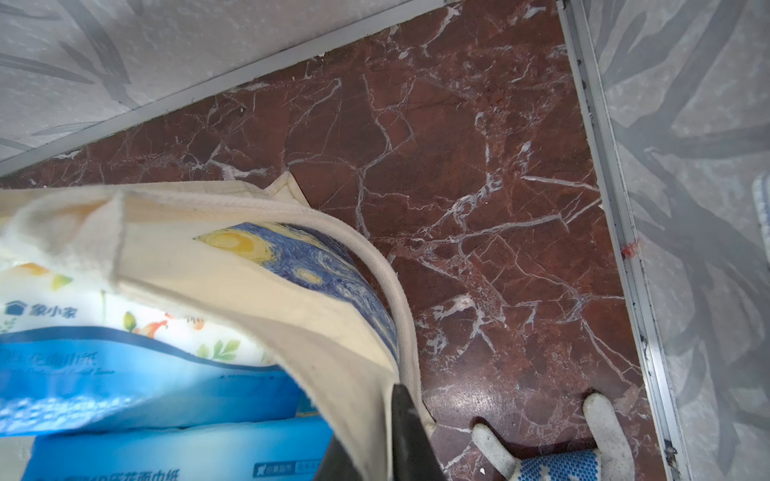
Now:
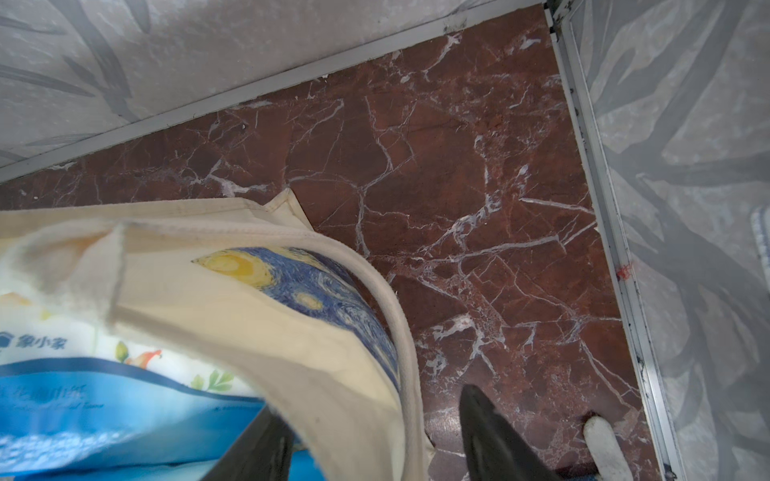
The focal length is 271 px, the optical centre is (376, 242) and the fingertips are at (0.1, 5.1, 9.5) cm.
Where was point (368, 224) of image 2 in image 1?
[368, 206]
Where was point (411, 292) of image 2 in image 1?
[411, 273]
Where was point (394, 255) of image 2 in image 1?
[394, 237]
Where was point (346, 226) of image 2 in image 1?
[346, 208]
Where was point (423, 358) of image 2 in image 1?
[424, 337]
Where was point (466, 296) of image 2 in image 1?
[466, 276]
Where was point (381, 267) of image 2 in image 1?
[382, 248]
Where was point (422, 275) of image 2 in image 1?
[423, 256]
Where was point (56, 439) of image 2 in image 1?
[72, 402]
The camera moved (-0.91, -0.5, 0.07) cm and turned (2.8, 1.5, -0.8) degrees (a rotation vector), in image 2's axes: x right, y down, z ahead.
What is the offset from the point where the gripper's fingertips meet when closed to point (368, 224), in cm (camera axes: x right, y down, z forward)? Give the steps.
In image 1: (368, 206)
Lens distortion: small
Corrected for the turn = (368, 206) rotated by (-2.8, -1.5, 0.8) degrees = (361, 219)
Parallax in x = 361 − 368 = -7 px, too small to triangulate
Depth by eye ≈ 34.6 cm
Right of the camera ≈ -1.1 cm
Down from the camera ≈ -2.1 cm
From the fingertips = (right, down, depth) − fingertips = (-1.1, -2.1, 34.6) − (0.1, 5.1, 9.5) = (-1.2, -7.2, 25.1) cm
Would closing now pinch that exact spot? no
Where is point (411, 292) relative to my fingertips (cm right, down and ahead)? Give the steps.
In image 1: (411, 273)
Lens distortion: small
Corrected for the turn = (411, 273) rotated by (-2.8, -1.5, 0.8) degrees = (403, 287)
Parallax in x = 403 − 411 = -8 px, too small to triangulate
Depth by eye ≈ 33.9 cm
Right of the camera ≈ 4.3 cm
Down from the camera ≈ 5.9 cm
From the fingertips = (right, down, depth) − fingertips = (4.3, 5.9, 33.9) − (0.1, 5.1, 9.5) = (4.2, 0.8, 24.4) cm
Would closing now pinch that exact spot? no
